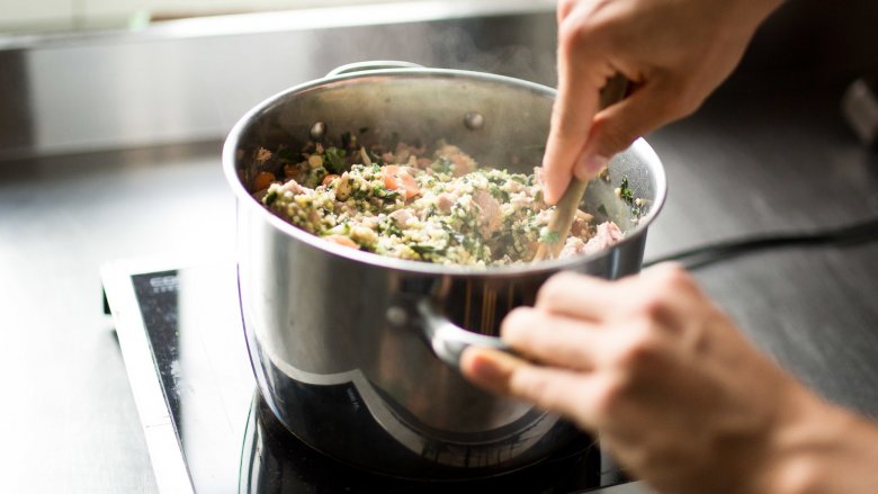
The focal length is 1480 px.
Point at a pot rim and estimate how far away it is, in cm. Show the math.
Position in the image: (411, 263)
Opposite edges: (222, 159), (657, 213)
Apparent size = √((657 − 222)² + (213 − 159)²) = 438 px
True size ≈ 21.4 cm
Distance from the camera = focal length × true size / apparent size = 1480 × 21.4 / 438 = 72.3 cm
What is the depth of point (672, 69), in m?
0.770
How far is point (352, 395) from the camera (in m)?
0.757
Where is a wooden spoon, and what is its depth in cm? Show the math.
Position in the image: (574, 187)
Opposite edges: (543, 259), (619, 74)
Apparent size = √((619 − 543)² + (259 − 74)²) = 200 px
True size ≈ 11.0 cm
Distance from the camera = focal length × true size / apparent size = 1480 × 11.0 / 200 = 81.4 cm
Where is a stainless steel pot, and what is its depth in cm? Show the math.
Position in the image: (395, 310)
Opposite edges: (375, 468), (439, 70)
Apparent size = √((439 − 375)² + (468 − 70)²) = 403 px
True size ≈ 20.8 cm
Distance from the camera = focal length × true size / apparent size = 1480 × 20.8 / 403 = 76.4 cm
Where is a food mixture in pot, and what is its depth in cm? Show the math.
Position in the image: (417, 205)
Opposite edges: (254, 178), (619, 235)
Apparent size = √((619 − 254)² + (235 − 178)²) = 369 px
True size ≈ 21.7 cm
Distance from the camera = focal length × true size / apparent size = 1480 × 21.7 / 369 = 87.0 cm
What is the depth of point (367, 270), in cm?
70.0
